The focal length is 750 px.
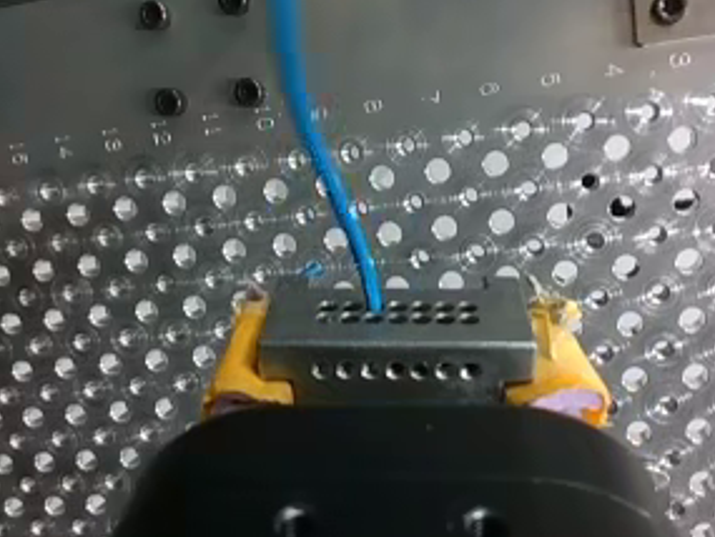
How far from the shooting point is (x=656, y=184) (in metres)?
0.248

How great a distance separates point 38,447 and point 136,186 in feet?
0.402

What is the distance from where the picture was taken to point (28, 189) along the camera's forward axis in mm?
303

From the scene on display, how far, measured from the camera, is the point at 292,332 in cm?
11.8

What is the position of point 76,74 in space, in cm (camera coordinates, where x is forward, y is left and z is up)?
(28.9, 10.3, 7.2)

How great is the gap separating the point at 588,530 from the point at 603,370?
206 mm

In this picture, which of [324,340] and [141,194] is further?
[141,194]

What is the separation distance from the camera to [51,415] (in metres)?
0.321

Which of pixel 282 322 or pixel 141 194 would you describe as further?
pixel 141 194

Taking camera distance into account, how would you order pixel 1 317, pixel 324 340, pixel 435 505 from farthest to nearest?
pixel 1 317
pixel 324 340
pixel 435 505

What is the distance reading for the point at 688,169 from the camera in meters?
0.245

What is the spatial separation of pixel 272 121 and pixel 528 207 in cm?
9.6

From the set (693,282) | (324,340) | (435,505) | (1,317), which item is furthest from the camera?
(1,317)

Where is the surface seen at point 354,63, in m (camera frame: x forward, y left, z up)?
(0.264, 0.001, 0.070)

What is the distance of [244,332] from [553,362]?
5.1 cm

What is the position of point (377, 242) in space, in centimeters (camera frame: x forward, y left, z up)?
(27.4, -0.7, 1.0)

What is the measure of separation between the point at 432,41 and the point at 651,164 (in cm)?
8.4

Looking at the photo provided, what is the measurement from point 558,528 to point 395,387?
0.158 feet

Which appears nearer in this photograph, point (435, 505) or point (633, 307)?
point (435, 505)

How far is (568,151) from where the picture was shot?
0.253 meters

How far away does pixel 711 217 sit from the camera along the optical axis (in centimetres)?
24.6

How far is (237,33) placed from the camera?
0.891 feet

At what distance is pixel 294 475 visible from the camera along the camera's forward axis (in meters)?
0.079
